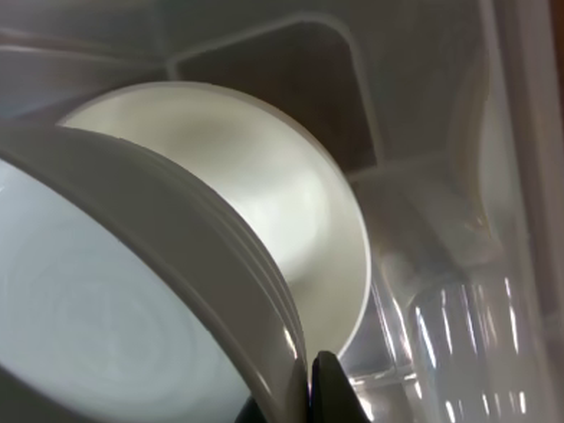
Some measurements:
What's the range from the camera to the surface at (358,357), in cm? 23.1 cm.
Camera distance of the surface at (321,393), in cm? 7.3 cm.
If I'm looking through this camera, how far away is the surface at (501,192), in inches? 8.0 in.
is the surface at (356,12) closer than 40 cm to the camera Yes.
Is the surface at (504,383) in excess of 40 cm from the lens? No.
